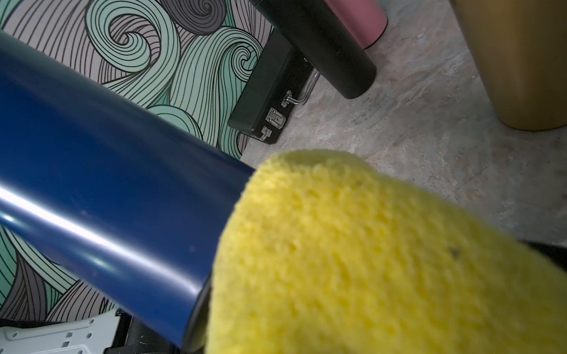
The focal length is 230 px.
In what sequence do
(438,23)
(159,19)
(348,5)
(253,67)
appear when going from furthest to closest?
1. (253,67)
2. (159,19)
3. (348,5)
4. (438,23)

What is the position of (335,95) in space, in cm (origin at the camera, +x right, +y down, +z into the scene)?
(9.6, -14.1, 41.9)

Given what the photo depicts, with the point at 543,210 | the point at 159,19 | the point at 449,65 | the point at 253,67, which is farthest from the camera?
the point at 253,67

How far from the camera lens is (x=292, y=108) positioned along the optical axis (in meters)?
0.521

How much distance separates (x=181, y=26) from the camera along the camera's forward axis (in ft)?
1.834

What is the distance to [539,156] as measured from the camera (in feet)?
0.608

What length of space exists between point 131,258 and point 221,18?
0.683 metres

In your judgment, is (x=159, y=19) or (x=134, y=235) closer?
(x=134, y=235)

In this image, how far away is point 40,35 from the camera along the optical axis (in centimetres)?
44.7

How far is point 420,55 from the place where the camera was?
0.310 m

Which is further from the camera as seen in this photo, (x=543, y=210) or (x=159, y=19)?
(x=159, y=19)

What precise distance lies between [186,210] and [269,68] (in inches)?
21.07

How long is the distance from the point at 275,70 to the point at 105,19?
1.238ft

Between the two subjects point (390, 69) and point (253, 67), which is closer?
point (390, 69)

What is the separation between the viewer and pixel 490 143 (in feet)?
0.701

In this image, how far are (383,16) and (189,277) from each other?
0.456 m

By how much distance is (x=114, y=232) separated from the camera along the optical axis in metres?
0.073

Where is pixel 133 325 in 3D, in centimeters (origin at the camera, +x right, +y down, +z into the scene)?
(-20.7, 19.1, 32.5)

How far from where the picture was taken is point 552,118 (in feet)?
0.576

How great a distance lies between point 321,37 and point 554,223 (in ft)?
0.940

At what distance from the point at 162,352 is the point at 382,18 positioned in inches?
22.35

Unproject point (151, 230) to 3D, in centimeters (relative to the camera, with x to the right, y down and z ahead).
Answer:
(-4.1, 1.5, 7.1)

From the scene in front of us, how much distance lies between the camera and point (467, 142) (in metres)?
0.229
